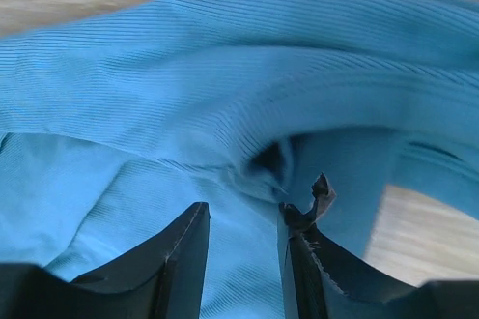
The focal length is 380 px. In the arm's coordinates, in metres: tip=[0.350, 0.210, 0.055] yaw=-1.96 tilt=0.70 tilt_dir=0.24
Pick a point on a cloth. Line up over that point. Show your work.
Cloth: pixel (220, 101)
Going straight down, the gripper lands at: (254, 200)
Offset right in the picture ≈ -0.013 m
Offset up in the picture ≈ 0.041 m
Picture right, in the arm's axes = (cos(yaw), sin(yaw)) = (cos(-1.96), sin(-1.96)) = (-0.379, -0.925)
Picture up, in the arm's axes = (-sin(yaw), cos(yaw)) = (0.925, -0.379)
Move = offset right * picture right + offset up * picture up = -0.013 * (-0.379, -0.925) + 0.041 * (0.925, -0.379) = (0.043, -0.004) m
Goal = tip + move = (0.350, 0.210) + (0.043, -0.004) = (0.393, 0.206) m
Length of the move = sqrt(0.043^2 + (-0.004)^2) = 0.043 m
Lined up before the move (within 0.02 m)? 0.043 >= 0.02, so no
